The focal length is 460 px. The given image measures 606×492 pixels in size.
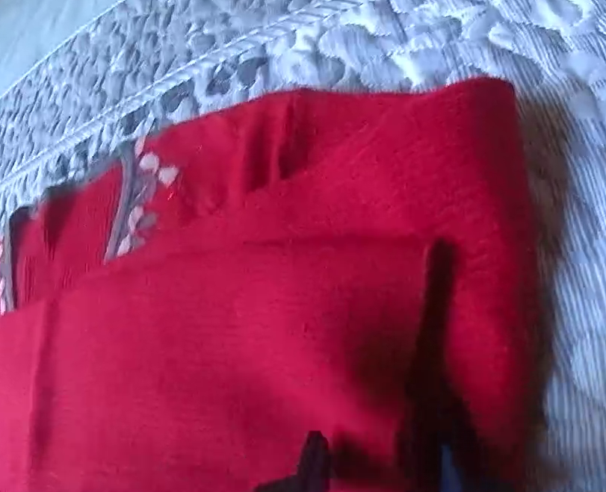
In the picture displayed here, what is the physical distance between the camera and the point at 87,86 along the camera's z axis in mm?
332

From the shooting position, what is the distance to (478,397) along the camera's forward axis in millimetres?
105

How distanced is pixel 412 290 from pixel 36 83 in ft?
1.533

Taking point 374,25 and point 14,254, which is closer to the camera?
point 374,25

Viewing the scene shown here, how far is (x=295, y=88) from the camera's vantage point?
190 millimetres

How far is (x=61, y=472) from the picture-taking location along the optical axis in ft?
0.593

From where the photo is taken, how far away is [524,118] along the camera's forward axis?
13.8 centimetres

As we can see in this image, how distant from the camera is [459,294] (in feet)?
0.379

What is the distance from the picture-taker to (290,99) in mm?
188

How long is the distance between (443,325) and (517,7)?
0.139 meters

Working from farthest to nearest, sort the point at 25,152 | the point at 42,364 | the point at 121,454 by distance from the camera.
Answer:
1. the point at 25,152
2. the point at 42,364
3. the point at 121,454

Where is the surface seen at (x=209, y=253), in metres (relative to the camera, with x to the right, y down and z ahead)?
(-0.036, 0.002, 0.174)

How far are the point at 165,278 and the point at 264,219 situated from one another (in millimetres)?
51

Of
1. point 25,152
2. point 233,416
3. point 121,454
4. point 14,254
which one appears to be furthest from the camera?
point 25,152

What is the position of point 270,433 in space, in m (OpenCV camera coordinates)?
(-0.011, 0.057, 0.133)

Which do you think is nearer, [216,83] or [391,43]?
[391,43]

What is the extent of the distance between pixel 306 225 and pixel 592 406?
104 millimetres

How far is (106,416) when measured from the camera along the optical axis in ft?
0.571

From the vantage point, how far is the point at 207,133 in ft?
0.707

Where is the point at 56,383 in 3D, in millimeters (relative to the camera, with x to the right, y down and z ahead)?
(-130, 62, 204)

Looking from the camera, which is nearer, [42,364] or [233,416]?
[233,416]

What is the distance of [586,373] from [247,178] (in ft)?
0.470

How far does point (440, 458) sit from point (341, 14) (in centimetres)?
20.1
